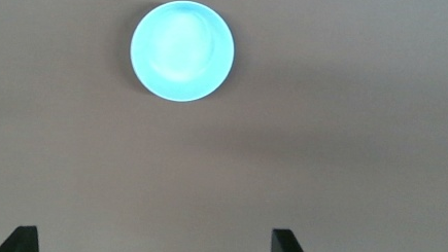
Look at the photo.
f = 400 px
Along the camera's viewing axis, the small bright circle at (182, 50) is 51 cm out.
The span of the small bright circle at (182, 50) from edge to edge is 12 cm.
